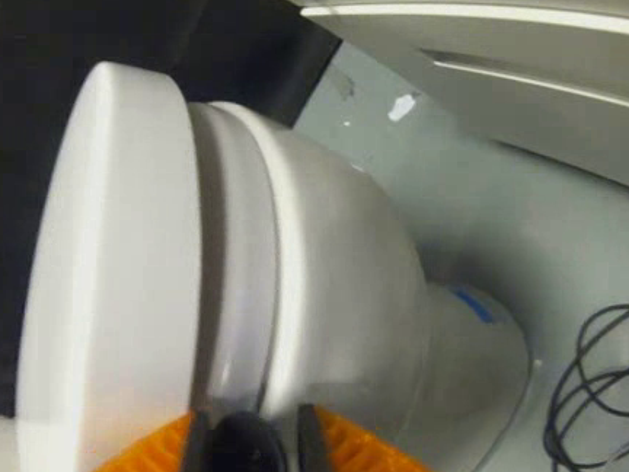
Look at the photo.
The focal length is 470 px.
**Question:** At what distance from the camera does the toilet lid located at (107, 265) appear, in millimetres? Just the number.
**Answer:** 137

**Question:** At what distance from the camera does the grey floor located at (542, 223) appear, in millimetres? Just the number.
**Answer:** 476

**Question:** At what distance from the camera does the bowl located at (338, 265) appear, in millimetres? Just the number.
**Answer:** 178

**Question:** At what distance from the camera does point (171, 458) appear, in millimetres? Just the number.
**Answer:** 113

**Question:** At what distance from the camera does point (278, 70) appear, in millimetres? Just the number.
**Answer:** 1185

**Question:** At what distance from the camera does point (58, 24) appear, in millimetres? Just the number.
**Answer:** 786

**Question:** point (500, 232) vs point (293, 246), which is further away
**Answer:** point (500, 232)

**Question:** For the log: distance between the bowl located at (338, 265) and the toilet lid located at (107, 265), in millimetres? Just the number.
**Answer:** 84

